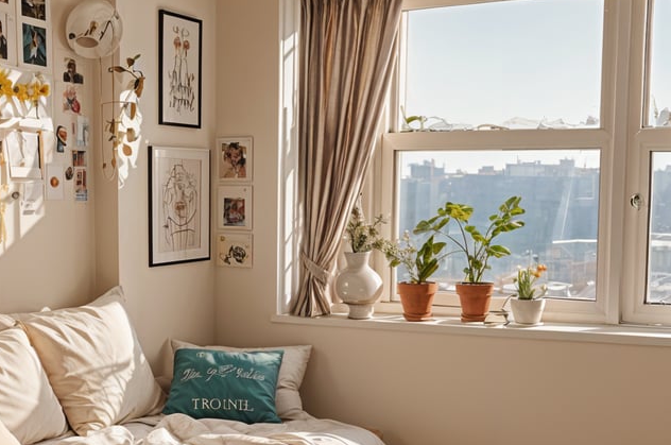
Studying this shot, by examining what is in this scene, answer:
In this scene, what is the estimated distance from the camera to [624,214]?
4.10 meters

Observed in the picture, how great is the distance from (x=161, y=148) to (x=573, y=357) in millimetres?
1934

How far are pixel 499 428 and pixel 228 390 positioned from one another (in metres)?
1.15

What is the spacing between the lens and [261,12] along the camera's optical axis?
4490 millimetres

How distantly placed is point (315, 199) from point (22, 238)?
1.45m

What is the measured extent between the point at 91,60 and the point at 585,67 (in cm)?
206

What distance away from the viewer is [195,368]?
394 cm

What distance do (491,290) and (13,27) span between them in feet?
7.36

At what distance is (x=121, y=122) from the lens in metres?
3.96

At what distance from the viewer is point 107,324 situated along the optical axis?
3.68m

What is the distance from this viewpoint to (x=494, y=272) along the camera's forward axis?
14.4 ft

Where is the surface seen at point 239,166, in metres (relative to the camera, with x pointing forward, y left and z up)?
(4.52, 0.45, 0.26)

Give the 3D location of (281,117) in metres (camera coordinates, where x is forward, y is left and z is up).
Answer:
(4.47, 0.25, 0.48)

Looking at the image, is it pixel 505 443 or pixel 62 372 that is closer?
pixel 62 372

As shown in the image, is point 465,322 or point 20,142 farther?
point 465,322

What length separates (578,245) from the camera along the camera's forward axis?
422cm

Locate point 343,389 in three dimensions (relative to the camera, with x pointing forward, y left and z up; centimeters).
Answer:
(432, -4, -75)

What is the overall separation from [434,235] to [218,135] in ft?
3.69

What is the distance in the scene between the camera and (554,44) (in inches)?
168

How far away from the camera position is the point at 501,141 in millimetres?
4323
